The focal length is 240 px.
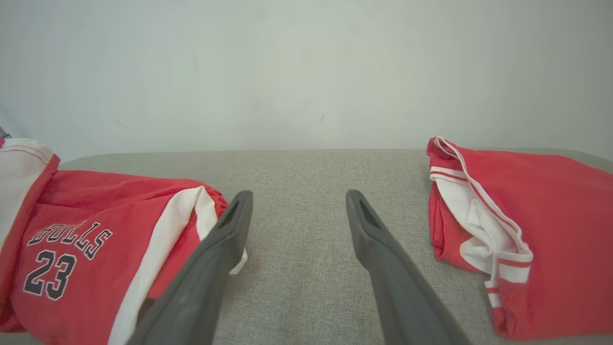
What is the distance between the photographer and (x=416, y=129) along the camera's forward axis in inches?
18.37

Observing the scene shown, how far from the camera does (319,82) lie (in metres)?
0.46

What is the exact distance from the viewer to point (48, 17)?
496 millimetres

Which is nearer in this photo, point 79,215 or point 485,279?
point 485,279

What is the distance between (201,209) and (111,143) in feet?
2.24

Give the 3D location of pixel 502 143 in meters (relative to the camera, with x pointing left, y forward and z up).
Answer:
(-0.382, 0.444, 0.055)

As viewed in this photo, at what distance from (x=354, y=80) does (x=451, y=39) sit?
6.63 inches

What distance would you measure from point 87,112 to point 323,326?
0.81 m

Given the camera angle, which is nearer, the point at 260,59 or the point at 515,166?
the point at 515,166

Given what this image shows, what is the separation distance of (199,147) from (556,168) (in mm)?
646

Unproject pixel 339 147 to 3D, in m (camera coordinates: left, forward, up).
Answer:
(-0.076, 0.524, 0.052)

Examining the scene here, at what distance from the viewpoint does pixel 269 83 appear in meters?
0.48

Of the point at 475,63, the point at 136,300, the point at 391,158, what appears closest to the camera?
the point at 136,300

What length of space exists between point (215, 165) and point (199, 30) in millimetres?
288

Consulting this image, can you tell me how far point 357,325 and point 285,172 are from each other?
20.2cm

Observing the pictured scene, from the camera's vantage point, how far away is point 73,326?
0.464 ft

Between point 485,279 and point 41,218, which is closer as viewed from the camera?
point 485,279

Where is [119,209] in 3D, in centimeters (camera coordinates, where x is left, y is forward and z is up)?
(15.7, 19.5, -3.2)

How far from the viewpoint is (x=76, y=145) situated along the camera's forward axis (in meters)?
0.71

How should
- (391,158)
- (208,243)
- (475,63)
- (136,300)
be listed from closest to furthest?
1. (208,243)
2. (136,300)
3. (391,158)
4. (475,63)

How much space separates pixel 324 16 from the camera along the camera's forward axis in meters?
0.40

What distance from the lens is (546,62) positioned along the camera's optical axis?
0.36m

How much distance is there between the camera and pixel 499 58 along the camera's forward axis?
0.38 meters
